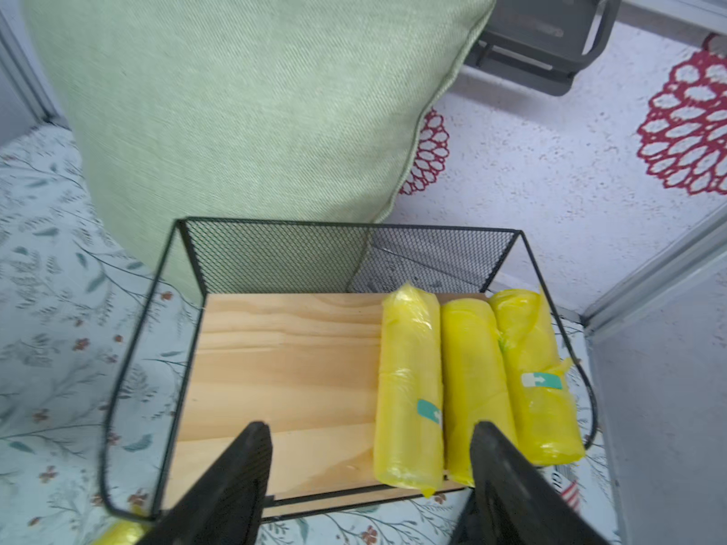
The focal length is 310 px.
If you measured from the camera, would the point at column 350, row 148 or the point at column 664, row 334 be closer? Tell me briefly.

The closer one is the point at column 350, row 148.

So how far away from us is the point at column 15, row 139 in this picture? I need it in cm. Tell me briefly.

60.2 centimeters.

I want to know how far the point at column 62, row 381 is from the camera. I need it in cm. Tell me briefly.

That's 37.4 centimeters.

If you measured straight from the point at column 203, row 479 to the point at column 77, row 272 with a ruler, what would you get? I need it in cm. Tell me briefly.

My estimate is 54.4 centimeters.

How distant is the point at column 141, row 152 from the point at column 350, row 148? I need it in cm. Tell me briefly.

About 20.4 centimeters, straight-line.

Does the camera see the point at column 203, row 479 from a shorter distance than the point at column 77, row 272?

Yes

